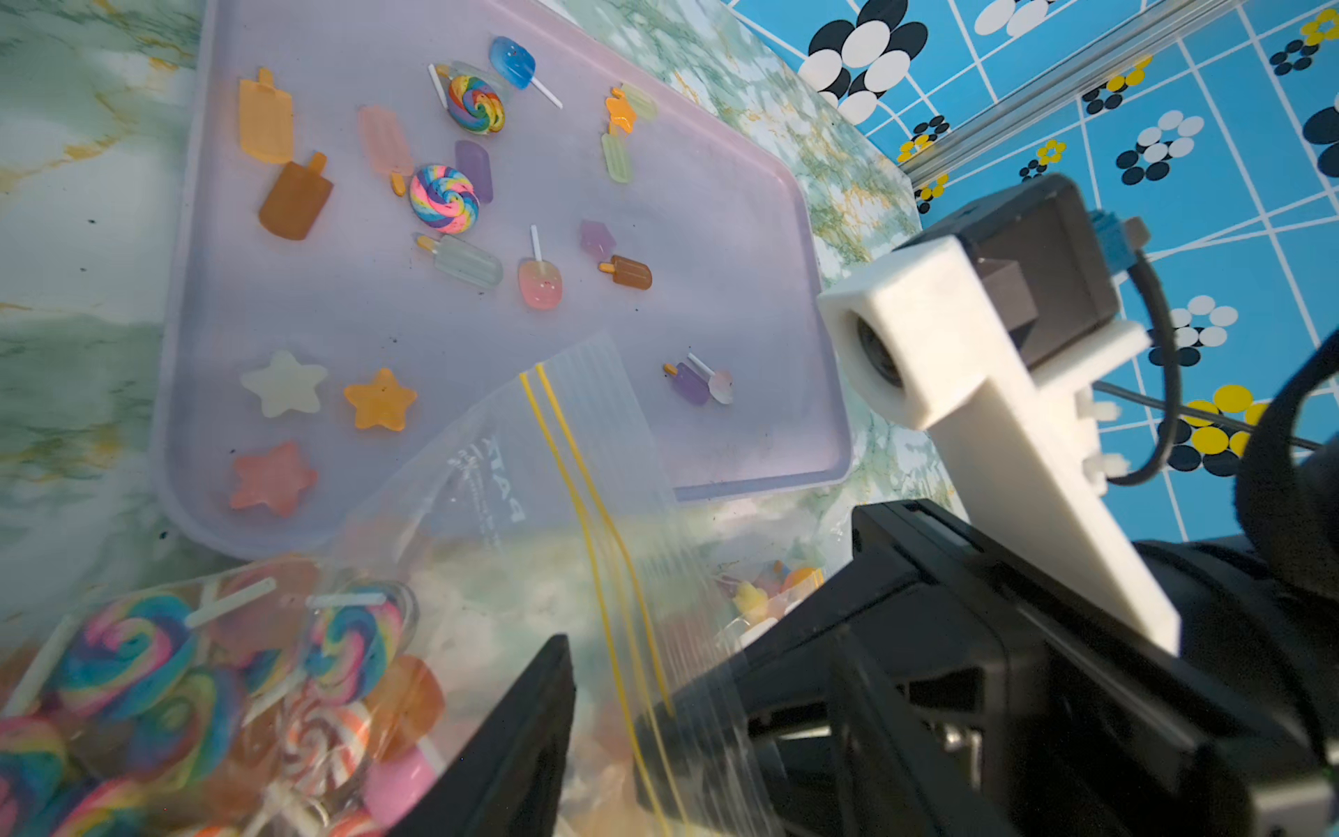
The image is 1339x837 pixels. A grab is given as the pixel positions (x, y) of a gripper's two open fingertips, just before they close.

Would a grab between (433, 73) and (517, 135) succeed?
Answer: Yes

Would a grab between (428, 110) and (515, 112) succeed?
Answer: Yes

